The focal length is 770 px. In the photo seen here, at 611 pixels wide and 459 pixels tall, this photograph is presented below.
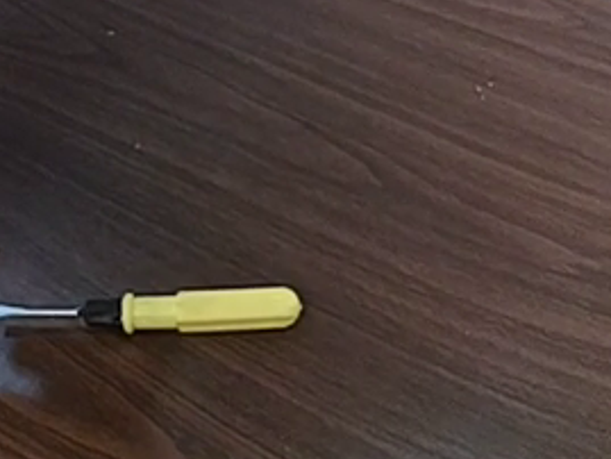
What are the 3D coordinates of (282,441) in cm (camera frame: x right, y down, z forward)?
(-0.9, 9.3, 33.0)

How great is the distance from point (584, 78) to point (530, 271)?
155mm

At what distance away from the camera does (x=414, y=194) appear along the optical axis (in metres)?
0.409

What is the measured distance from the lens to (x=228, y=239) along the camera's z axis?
39.1 cm

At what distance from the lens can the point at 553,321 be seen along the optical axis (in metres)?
0.363

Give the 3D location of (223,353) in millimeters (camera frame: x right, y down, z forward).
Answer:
(-37, 58, 355)

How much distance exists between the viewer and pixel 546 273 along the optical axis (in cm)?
38.0

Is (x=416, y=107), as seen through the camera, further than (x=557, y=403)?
Yes

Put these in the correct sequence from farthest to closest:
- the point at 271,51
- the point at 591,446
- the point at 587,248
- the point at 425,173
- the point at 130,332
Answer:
the point at 271,51, the point at 425,173, the point at 587,248, the point at 130,332, the point at 591,446

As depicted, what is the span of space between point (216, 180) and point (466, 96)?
0.522ft

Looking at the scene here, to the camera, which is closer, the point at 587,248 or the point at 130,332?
the point at 130,332

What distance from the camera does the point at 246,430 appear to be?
33.2 centimetres

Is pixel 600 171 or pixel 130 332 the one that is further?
pixel 600 171

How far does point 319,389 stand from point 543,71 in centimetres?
25.4

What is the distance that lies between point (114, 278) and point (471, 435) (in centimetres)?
18.7

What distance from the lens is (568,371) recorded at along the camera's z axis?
348 mm

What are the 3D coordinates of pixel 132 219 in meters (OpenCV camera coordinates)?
(-0.091, -0.005, 0.399)

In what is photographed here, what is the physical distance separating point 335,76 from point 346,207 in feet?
0.332

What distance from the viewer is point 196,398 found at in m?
0.340

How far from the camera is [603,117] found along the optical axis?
17.43 inches

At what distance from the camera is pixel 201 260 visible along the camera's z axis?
384 mm

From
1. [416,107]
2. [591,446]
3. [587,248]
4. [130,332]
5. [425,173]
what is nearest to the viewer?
[591,446]

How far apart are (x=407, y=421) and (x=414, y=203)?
122 mm
